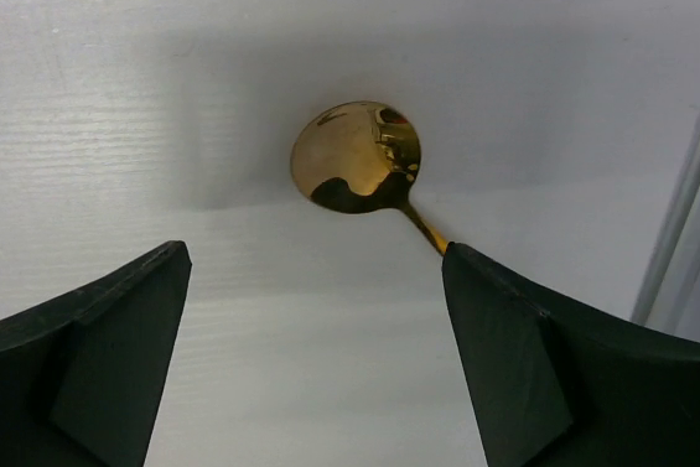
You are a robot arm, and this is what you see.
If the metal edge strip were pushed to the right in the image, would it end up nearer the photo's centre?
no
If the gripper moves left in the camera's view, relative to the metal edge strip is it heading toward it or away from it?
away from it
